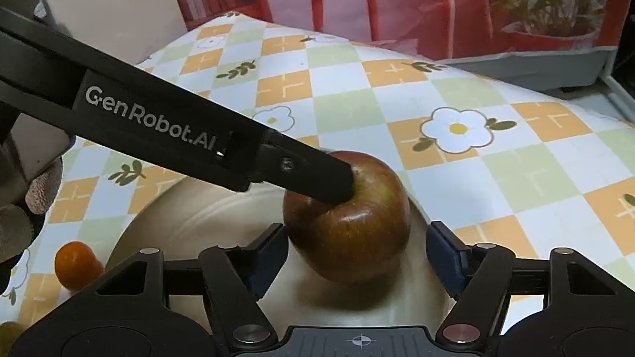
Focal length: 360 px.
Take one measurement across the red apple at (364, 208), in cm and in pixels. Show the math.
Actual span ~ 5.0 cm
Opposite edges: (306, 260), (399, 179)
Apparent span = sqrt((399 - 306)**2 + (260 - 179)**2) = 123 px
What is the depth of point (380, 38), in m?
0.834
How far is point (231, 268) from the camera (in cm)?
8.2
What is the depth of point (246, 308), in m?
0.065
